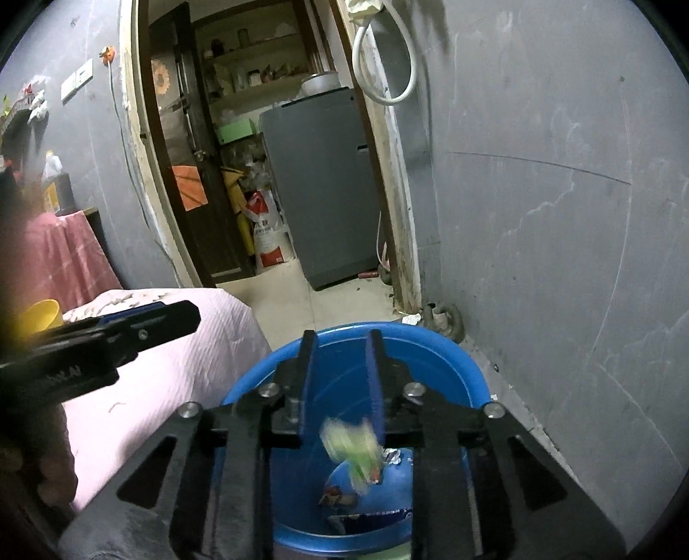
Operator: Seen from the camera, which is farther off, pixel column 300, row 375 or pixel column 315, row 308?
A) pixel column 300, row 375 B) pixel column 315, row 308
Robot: B)
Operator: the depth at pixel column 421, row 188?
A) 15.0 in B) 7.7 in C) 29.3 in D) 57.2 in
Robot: C)
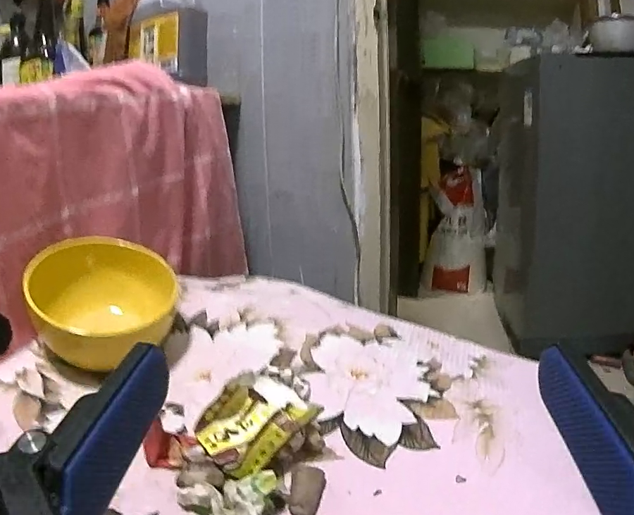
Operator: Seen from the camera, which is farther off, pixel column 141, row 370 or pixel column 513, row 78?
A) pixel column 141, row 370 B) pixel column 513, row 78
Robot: B)
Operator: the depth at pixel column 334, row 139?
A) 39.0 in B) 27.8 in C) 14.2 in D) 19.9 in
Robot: B)
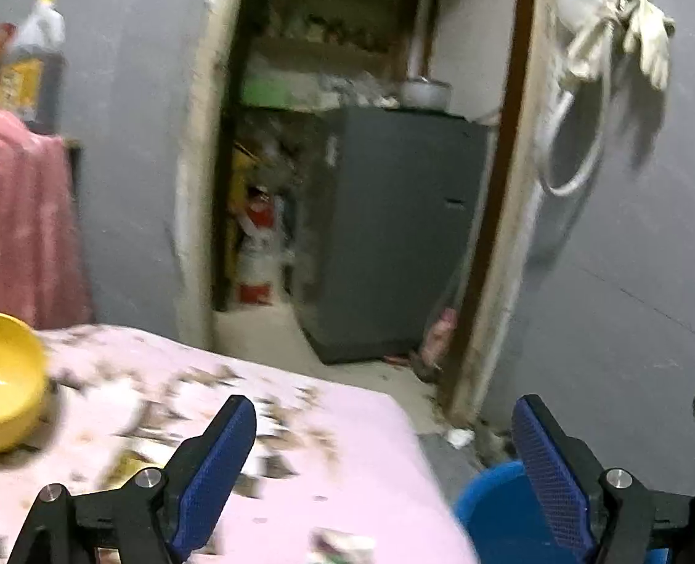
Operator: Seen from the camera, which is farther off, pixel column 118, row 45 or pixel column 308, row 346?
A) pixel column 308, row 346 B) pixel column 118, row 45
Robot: A)
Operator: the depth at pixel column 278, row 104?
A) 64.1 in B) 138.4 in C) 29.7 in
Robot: A)
